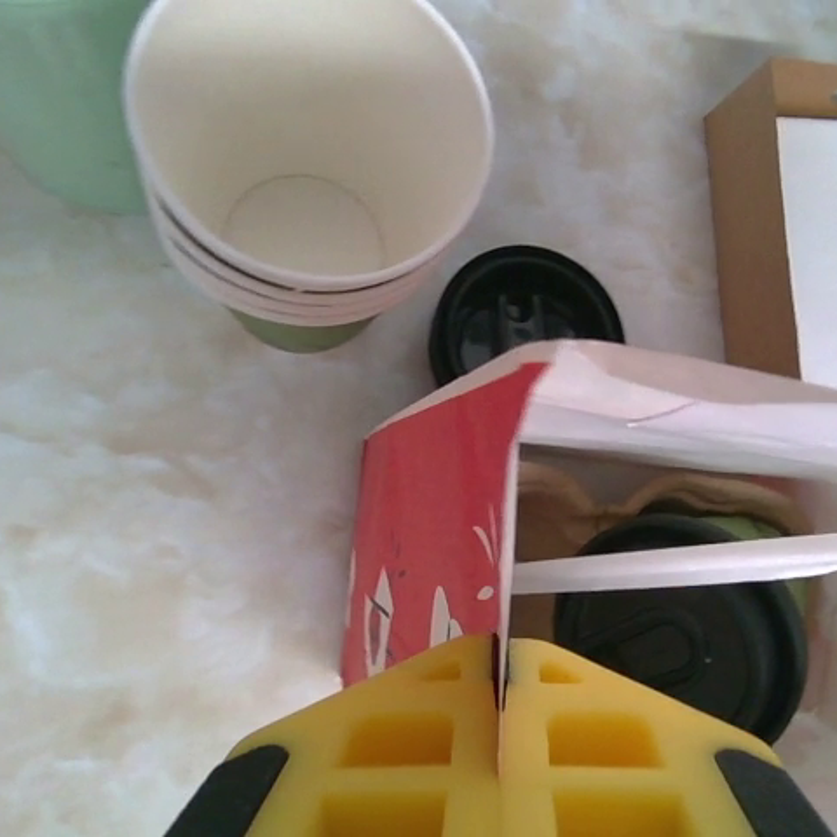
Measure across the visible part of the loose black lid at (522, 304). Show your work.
Real size: about 8.3 cm
Endpoints: (430, 327), (601, 285)
Size in pixels = sqrt((601 - 430)^2 + (327 - 285)^2) = 176 px
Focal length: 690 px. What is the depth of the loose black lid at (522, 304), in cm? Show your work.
Distance from the camera = focal length * real size / size in pixels = 690 * 8.3 / 176 = 32.5 cm
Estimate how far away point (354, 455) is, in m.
0.32
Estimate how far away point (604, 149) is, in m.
0.37
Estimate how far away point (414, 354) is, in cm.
32.8
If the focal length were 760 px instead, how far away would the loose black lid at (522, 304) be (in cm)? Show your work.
Distance from the camera = focal length * real size / size in pixels = 760 * 8.3 / 176 = 35.8 cm
